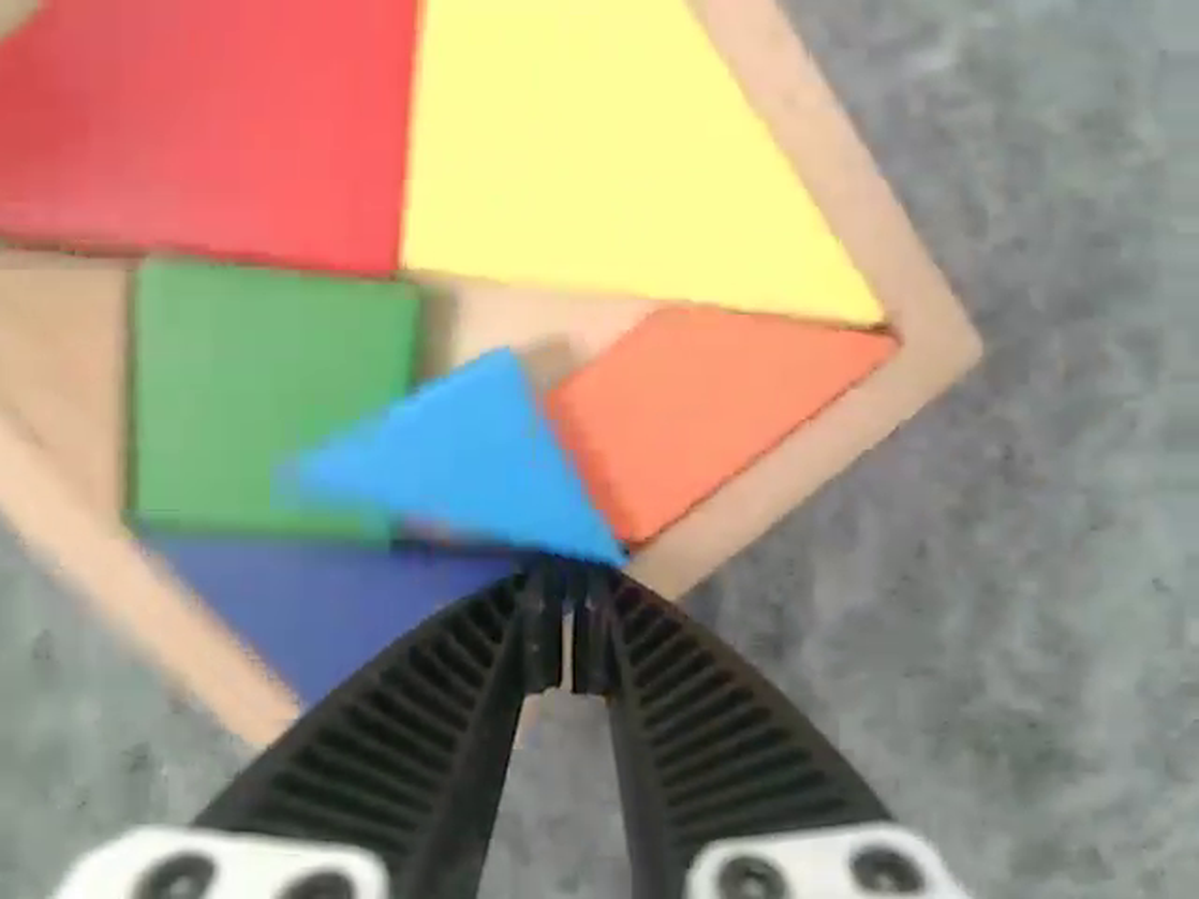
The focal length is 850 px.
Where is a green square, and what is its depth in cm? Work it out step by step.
Pixel: (272, 384)
Edge pixels: (264, 536), (281, 272)
Apparent span = sqrt((281 - 264)**2 + (536 - 272)**2) = 265 px
Real span ~ 3.8 cm
Distance from the camera = focal length * real span / apparent span = 850 * 3.8 / 265 = 12.2 cm
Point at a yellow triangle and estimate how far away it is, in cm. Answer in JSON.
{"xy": [600, 152], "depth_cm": 12.0}
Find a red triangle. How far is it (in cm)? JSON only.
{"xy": [208, 113], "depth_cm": 11.2}
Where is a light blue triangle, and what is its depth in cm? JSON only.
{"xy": [471, 459], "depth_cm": 12.4}
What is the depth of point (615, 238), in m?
0.123
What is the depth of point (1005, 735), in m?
0.157
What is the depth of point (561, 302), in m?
0.127
